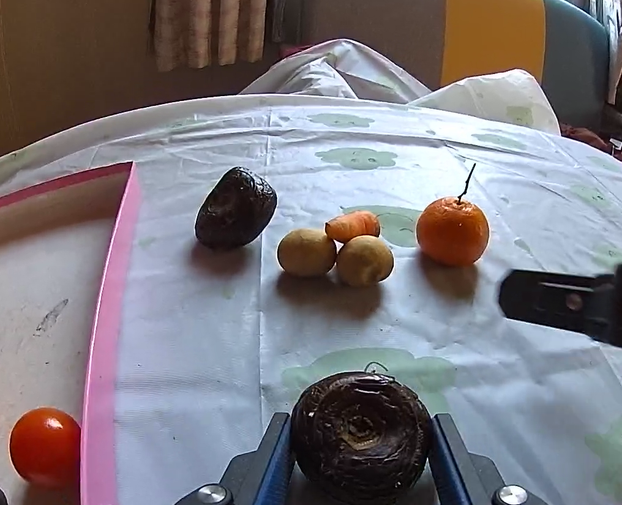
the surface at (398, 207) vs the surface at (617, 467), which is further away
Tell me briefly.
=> It's the surface at (398, 207).
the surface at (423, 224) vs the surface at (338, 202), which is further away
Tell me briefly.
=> It's the surface at (338, 202).
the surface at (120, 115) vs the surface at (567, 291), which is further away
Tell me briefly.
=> It's the surface at (120, 115).
